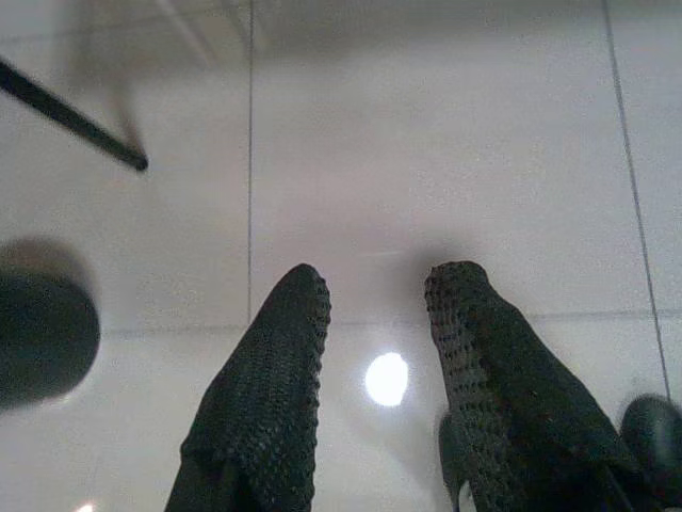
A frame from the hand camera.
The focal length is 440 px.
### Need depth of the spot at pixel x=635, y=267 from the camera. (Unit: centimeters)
58.9 cm.

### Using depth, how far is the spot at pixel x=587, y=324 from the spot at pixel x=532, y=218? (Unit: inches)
6.5 in.

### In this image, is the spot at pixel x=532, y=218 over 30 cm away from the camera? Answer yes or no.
Yes.

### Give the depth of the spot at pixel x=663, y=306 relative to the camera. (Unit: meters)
0.576 m.

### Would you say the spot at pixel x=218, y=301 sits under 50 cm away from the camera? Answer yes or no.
No.

